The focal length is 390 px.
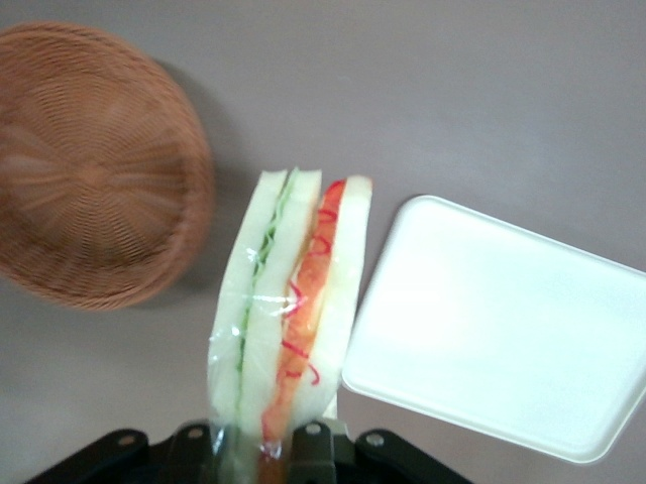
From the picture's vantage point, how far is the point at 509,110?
16.73 inches

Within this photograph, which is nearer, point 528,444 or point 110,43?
point 110,43

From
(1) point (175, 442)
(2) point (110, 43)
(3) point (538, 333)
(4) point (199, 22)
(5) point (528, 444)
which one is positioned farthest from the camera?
(5) point (528, 444)

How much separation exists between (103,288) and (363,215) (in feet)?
1.335

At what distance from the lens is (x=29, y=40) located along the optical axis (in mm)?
375

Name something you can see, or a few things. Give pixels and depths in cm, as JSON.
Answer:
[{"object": "tray", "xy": [505, 334], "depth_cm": 48.3}, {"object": "sandwich", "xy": [288, 304], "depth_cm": 12.2}, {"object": "emptied basket", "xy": [96, 166], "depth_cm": 44.1}]

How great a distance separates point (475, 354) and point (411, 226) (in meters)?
0.186

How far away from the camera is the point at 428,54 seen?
1.361 feet

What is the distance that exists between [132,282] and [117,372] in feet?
0.514

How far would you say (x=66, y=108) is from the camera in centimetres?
42.7

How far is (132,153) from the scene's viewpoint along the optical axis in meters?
0.435

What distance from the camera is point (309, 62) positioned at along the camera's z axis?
42.0 cm

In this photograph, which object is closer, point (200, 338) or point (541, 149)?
point (541, 149)

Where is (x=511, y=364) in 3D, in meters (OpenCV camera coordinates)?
(0.234, 0.148, 0.492)

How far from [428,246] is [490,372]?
0.187 meters

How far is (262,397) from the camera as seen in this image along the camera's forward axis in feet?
0.375

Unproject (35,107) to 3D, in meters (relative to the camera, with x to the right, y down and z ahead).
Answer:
(-0.318, -0.153, 0.427)

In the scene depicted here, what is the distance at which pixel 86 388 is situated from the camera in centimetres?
52.3
